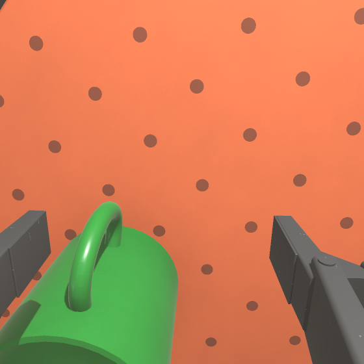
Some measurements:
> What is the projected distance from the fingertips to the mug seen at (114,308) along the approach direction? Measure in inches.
0.6 inches.
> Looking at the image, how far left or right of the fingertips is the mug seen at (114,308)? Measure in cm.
Left by 2.4 centimetres.
